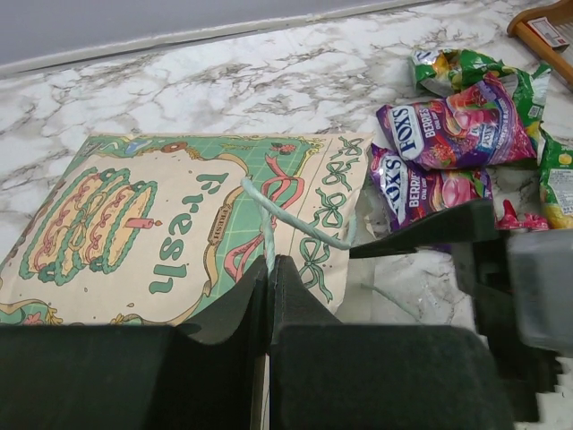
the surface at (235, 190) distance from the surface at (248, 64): 15.3 inches
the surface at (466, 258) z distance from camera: 8.8 inches
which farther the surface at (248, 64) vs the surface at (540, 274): The surface at (248, 64)
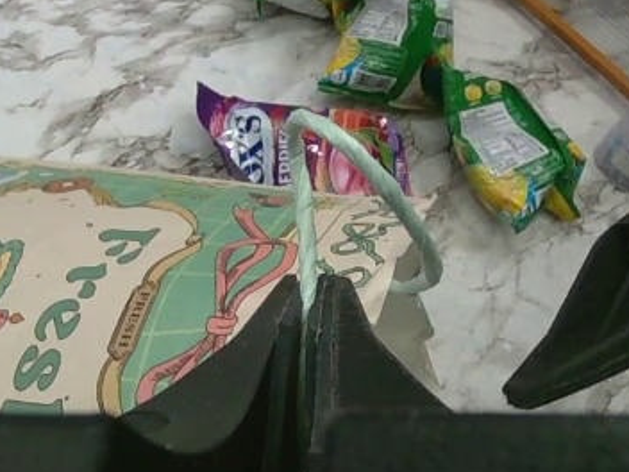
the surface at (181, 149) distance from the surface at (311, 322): 16.2 inches
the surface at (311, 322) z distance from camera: 4.5 inches
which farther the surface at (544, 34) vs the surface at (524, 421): The surface at (544, 34)
